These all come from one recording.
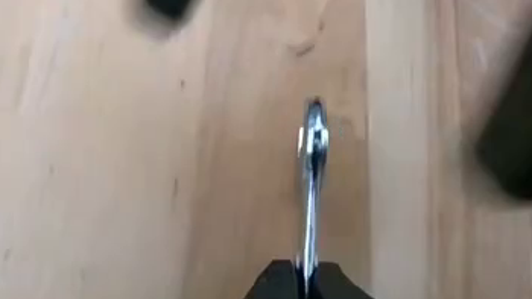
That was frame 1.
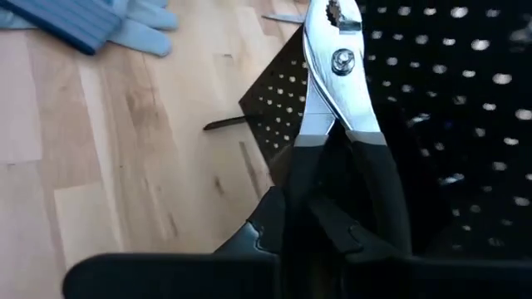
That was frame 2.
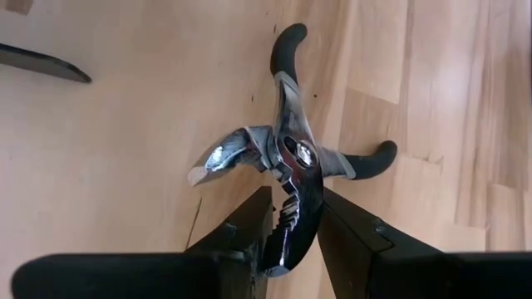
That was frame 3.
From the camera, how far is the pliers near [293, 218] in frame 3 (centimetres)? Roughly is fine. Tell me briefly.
Somewhere near 8 cm.
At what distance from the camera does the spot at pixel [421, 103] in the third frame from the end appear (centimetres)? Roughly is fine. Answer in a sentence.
It's 13 cm away.
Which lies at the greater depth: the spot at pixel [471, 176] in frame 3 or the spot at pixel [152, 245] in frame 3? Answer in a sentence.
The spot at pixel [471, 176] in frame 3 is deeper.
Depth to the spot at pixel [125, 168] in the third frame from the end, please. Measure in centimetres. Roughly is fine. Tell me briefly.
Approximately 12 cm.
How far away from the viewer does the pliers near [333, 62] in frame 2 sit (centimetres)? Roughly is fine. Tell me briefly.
Roughly 10 cm from the viewpoint.
